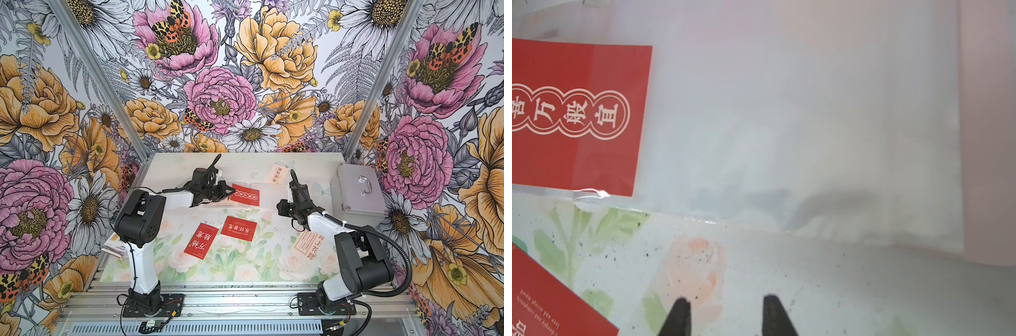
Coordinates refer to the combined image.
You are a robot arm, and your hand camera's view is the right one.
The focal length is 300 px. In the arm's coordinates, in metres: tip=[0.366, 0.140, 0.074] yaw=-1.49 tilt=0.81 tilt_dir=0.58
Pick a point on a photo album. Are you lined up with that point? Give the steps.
Photo album: at (985, 91)
Going straight down, the gripper lands at: (783, 273)
Offset right in the image ~ 0.092 m
Offset up in the image ~ 0.077 m
Image right, in the arm's axes = (cos(yaw), sin(yaw)) = (cos(-1.49), sin(-1.49)) = (0.081, -0.997)
Image up, in the arm's axes = (-sin(yaw), cos(yaw)) = (0.997, 0.081)
Move = offset right * image right + offset up * image up = 0.092 * (0.081, -0.997) + 0.077 * (0.997, 0.081) = (0.084, -0.085) m
New position = tip + move = (0.366, 0.140) + (0.084, -0.085) = (0.450, 0.055) m
Length of the move = sqrt(0.084**2 + (-0.085)**2) = 0.120 m
Lined up (within 0.02 m)? 0.120 >= 0.02, so no
